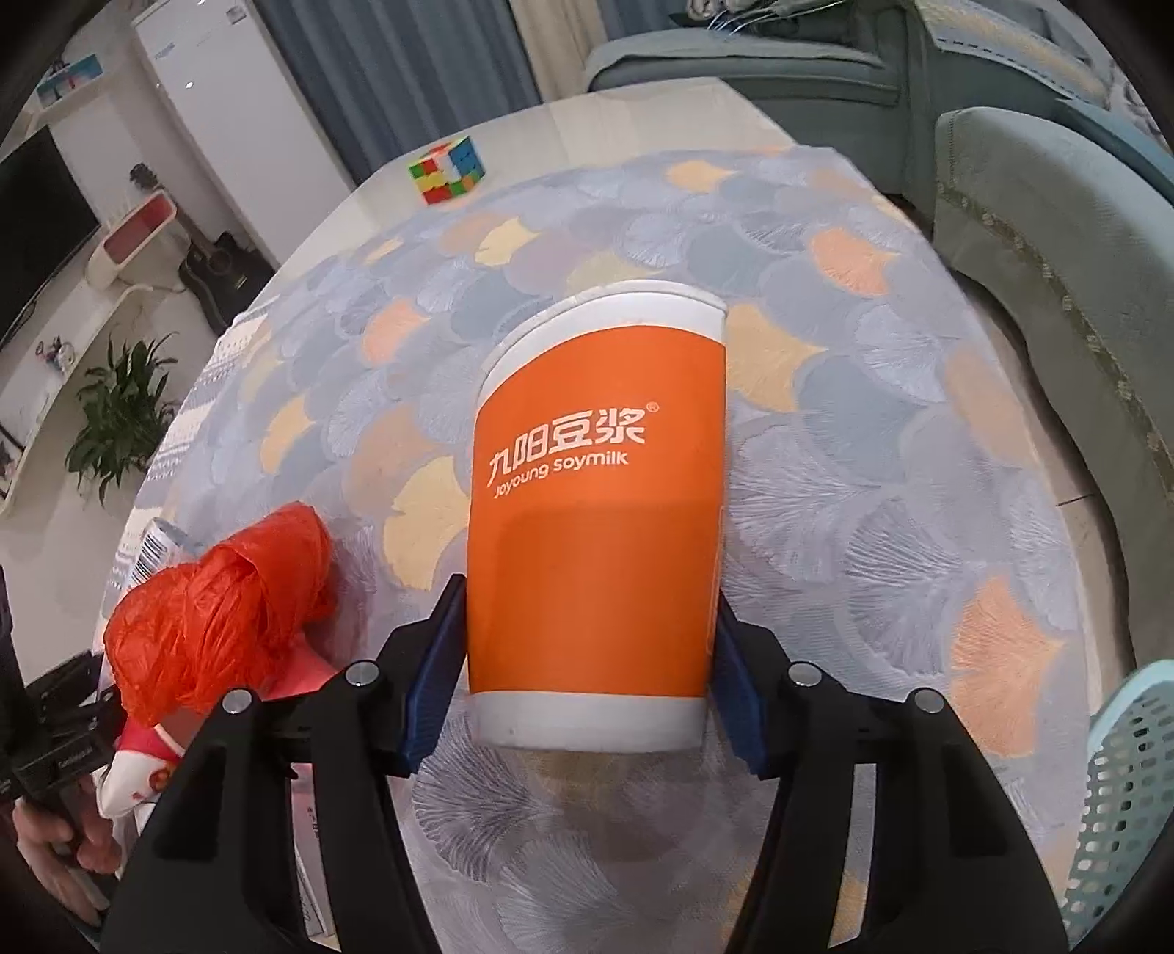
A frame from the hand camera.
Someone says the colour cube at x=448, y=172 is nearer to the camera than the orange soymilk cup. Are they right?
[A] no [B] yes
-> [A] no
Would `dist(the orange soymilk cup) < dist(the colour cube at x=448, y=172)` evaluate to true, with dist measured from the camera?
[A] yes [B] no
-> [A] yes
